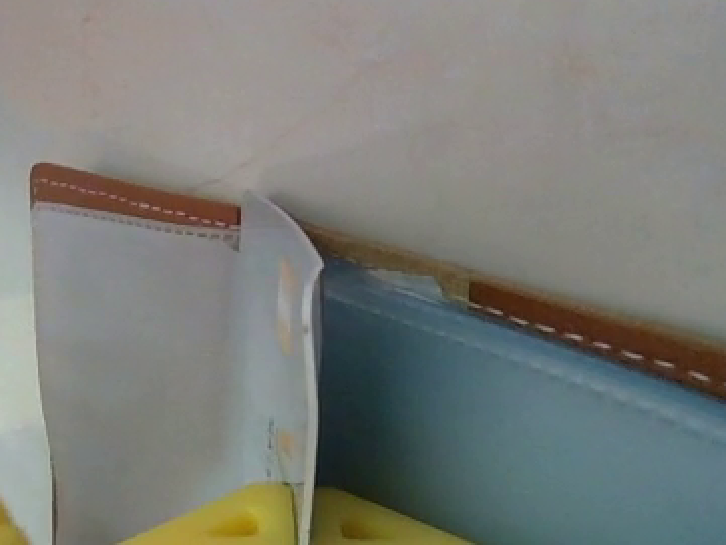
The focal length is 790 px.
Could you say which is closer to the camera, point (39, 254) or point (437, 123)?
point (437, 123)

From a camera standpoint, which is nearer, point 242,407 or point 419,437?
point 419,437

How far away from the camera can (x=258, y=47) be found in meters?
0.113

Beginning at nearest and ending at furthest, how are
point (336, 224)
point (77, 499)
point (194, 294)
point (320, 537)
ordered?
point (320, 537), point (336, 224), point (194, 294), point (77, 499)

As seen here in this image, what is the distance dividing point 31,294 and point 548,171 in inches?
5.55

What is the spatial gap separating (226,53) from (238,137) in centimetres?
1.3

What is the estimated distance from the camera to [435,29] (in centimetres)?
9.1

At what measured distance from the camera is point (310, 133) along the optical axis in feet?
0.352

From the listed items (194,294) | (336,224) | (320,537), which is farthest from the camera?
(194,294)

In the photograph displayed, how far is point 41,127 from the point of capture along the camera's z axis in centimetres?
17.0

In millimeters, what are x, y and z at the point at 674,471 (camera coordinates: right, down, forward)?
(28, 18, 74)

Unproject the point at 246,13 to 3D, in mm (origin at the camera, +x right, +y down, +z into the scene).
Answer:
(-17, -38, 115)

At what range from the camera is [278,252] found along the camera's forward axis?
109 mm

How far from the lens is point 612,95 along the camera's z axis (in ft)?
0.252

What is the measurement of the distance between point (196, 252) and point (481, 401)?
0.059 m

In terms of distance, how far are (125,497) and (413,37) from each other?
0.356 ft

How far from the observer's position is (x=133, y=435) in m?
0.150

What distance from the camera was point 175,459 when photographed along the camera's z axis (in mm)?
141

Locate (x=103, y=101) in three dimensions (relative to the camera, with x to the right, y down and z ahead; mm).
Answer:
(-50, -33, 148)

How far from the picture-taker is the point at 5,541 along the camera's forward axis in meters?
0.121

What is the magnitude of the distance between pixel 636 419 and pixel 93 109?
0.386 ft

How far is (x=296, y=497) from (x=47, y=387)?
0.106 metres

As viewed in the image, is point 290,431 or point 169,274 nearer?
point 290,431
